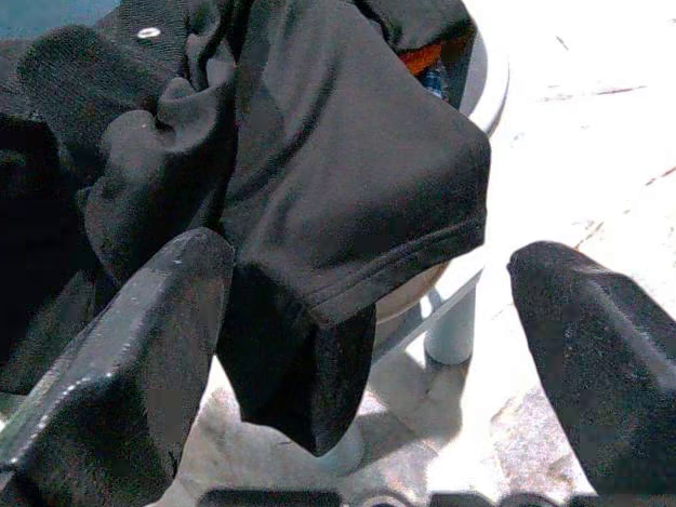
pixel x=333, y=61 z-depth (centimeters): 24.9
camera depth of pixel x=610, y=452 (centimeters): 6.9
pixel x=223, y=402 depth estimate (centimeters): 71.0
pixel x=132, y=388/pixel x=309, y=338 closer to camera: pixel x=132, y=388
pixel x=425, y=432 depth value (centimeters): 65.5
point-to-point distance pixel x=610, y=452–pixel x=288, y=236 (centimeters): 14.9
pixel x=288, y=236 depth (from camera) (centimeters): 19.7
